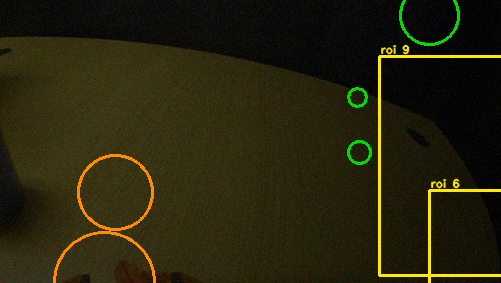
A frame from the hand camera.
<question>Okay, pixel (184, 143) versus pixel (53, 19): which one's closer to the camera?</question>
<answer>pixel (184, 143)</answer>
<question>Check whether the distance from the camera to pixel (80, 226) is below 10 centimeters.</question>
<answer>Nope.</answer>
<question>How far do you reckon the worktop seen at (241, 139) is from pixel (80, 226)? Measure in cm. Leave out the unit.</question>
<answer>18.7</answer>
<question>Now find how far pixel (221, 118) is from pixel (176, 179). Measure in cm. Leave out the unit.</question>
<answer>12.5</answer>
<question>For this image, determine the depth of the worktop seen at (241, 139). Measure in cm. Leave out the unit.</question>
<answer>30.4</answer>
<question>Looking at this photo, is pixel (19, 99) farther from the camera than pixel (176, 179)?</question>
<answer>Yep.</answer>
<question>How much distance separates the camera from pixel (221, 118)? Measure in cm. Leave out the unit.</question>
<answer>33.3</answer>
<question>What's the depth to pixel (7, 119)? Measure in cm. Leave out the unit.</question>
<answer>23.7</answer>
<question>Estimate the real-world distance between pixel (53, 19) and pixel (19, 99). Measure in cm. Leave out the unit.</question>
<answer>50.4</answer>
